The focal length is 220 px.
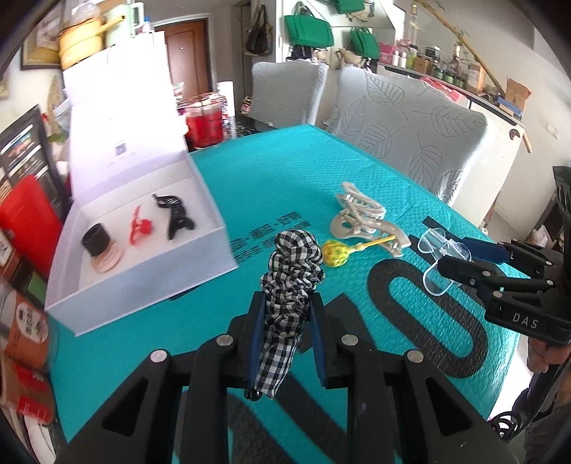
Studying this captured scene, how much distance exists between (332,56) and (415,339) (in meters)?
2.533

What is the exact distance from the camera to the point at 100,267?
20.1cm

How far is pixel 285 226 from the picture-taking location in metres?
0.267

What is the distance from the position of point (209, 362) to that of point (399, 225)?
11.23 inches

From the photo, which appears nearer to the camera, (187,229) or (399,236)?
(399,236)

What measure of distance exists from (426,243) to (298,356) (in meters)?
0.148

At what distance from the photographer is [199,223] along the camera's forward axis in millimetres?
265

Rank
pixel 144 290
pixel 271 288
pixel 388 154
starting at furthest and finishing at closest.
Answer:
pixel 388 154
pixel 144 290
pixel 271 288

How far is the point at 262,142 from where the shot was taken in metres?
0.420

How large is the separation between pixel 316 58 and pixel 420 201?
2.031 meters

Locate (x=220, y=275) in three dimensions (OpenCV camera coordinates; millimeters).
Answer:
(-65, 35, 216)

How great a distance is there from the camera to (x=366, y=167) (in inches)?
14.35

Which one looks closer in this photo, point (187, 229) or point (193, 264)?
point (193, 264)

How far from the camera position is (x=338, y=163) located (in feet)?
1.225

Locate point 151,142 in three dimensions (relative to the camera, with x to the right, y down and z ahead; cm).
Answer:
(-21.9, -16.2, 28.6)

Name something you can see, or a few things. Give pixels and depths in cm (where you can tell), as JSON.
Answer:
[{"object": "small red clip", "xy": [139, 228], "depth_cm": 24.2}, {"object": "teal table", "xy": [250, 178], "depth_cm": 33.9}, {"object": "black-and-white checked scrunchie", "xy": [291, 282], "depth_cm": 11.6}, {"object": "white box", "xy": [143, 286], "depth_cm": 17.0}, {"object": "yellow lollipop", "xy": [334, 252], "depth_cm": 21.0}, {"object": "black band", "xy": [95, 239]}]

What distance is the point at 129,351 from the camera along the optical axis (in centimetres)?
15.2

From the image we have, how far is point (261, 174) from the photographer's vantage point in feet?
1.142
